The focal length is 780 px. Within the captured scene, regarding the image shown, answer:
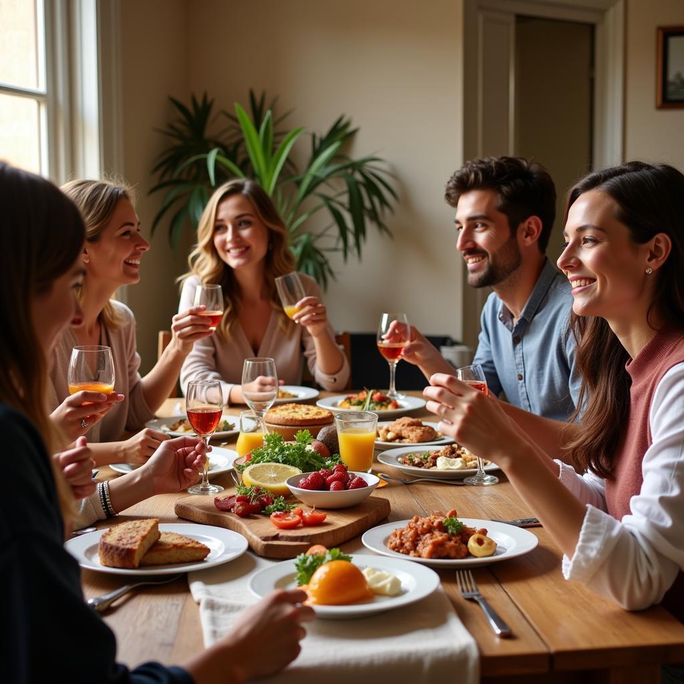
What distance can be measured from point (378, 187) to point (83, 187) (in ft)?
8.56

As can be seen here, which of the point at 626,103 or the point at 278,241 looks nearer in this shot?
the point at 278,241

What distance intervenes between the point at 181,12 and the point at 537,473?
4284 millimetres

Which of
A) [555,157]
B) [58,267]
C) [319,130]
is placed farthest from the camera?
[555,157]

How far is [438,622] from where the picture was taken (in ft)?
3.70

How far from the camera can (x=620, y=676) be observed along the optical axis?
3.53 feet

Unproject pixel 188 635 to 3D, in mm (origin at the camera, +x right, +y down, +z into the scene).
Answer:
(-217, 413, 1099)

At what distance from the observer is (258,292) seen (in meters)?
3.53

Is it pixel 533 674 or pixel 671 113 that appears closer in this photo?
pixel 533 674

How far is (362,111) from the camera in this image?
493cm

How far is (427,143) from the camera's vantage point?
4.93 meters

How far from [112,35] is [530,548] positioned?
3230 mm

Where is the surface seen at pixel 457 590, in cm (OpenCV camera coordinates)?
(19, 40, 127)

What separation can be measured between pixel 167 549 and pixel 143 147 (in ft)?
11.2

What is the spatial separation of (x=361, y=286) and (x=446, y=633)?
4.02 metres

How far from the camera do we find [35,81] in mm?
3418

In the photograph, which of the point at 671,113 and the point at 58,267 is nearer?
the point at 58,267

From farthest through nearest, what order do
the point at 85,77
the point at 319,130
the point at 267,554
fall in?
the point at 319,130, the point at 85,77, the point at 267,554

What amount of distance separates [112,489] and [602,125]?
4965 mm

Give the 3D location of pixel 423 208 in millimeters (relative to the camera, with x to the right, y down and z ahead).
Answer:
(515, -845, 4953)

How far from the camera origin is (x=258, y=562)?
4.54 feet

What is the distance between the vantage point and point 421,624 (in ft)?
3.69

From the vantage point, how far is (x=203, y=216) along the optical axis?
11.3 feet
